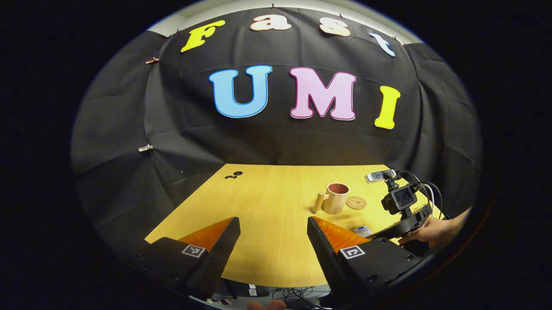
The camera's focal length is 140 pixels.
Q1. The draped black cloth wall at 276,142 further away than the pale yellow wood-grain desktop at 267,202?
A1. yes

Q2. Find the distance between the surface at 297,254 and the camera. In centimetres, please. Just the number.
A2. 26.8

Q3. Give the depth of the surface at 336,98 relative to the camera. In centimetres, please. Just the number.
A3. 58.5

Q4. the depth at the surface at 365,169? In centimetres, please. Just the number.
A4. 71.7

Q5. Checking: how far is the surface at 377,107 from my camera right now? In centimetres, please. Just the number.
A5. 57.2

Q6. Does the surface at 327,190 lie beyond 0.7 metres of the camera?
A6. no

